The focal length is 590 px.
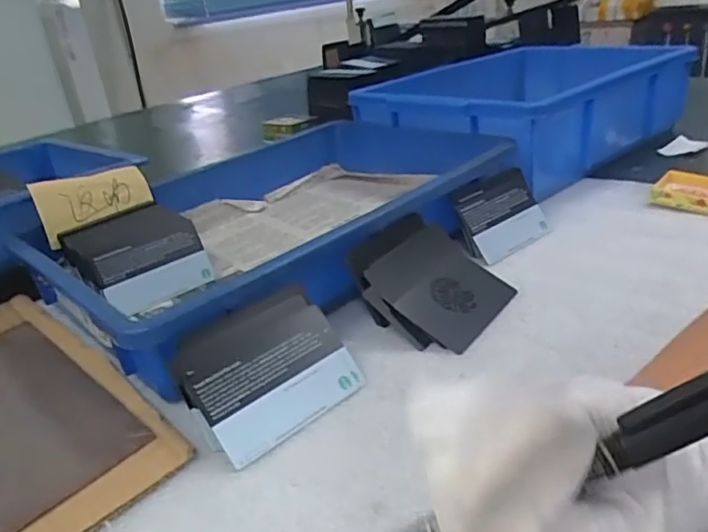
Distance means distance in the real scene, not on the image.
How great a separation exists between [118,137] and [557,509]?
1088mm

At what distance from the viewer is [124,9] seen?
1.770m

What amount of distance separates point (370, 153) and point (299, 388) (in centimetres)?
36.0

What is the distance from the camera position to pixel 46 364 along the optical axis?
0.377m

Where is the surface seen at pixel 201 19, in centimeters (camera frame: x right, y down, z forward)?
(-46.6, -75.2, 179.1)

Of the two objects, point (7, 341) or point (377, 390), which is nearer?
point (377, 390)

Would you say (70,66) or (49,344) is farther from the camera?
(70,66)

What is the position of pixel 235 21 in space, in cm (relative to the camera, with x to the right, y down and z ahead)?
(-37.6, -77.9, 186.8)

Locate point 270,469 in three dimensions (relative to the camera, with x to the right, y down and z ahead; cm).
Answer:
(-4.2, 10.2, 29.4)

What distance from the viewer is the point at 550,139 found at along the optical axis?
53.4 cm

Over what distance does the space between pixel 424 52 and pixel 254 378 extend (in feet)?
2.119

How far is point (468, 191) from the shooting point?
1.539 feet

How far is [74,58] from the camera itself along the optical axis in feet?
4.687

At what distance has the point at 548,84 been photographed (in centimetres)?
83.6

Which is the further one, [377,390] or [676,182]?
[676,182]

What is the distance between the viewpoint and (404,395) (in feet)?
1.102

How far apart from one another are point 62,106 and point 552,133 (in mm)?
1210

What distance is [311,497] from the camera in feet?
0.911

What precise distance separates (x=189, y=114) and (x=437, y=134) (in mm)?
668

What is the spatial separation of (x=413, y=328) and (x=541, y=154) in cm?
26.1

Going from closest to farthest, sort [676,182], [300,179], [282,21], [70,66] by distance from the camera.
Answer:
[676,182], [300,179], [70,66], [282,21]

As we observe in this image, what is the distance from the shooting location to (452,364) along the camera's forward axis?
13.87 inches

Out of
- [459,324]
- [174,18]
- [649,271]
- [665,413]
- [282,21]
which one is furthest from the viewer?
[282,21]
